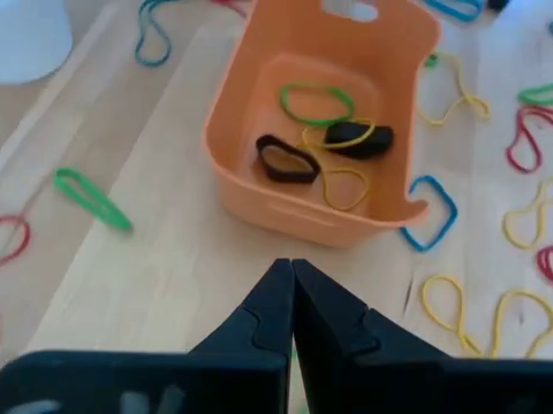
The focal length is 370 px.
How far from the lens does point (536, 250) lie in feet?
1.057

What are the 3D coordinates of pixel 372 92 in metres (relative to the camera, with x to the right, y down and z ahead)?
(0.089, -0.108, 0.360)

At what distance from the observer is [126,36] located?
1.118 feet

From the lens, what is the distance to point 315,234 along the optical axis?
0.841ft

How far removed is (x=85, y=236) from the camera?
257 millimetres

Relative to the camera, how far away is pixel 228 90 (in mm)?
251

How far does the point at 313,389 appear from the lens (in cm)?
8.0

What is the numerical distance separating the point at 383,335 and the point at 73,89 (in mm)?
334

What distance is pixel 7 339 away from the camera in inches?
8.66

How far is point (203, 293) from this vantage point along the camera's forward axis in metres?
0.257

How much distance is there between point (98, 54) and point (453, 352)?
379 millimetres

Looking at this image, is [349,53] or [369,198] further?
[349,53]

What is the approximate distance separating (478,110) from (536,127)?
58 millimetres

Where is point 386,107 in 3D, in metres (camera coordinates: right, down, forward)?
(0.098, -0.090, 0.346)

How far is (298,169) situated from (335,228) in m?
0.085

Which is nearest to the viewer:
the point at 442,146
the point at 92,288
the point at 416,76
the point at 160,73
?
the point at 92,288

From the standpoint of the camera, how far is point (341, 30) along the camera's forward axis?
1.085ft

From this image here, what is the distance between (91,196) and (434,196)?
0.278 meters

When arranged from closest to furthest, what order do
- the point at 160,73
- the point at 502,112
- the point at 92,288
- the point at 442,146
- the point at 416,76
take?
the point at 92,288 → the point at 416,76 → the point at 160,73 → the point at 442,146 → the point at 502,112

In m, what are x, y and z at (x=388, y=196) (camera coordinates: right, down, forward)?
(0.082, -0.008, 0.282)

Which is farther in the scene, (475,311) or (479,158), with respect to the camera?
(479,158)

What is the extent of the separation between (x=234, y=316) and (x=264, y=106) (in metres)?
0.283

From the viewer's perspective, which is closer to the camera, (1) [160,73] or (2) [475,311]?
(2) [475,311]
